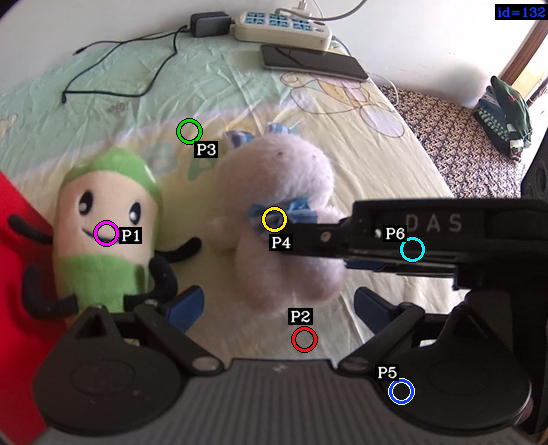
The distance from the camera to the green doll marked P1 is 114 mm.
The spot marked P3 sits 234 mm from the camera.
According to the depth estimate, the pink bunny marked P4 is 153 mm from the camera.
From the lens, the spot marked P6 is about 80 mm away.
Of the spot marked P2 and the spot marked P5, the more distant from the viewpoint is the spot marked P2.
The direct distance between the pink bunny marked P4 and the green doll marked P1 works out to 98 mm.
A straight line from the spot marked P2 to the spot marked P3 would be 218 mm long.
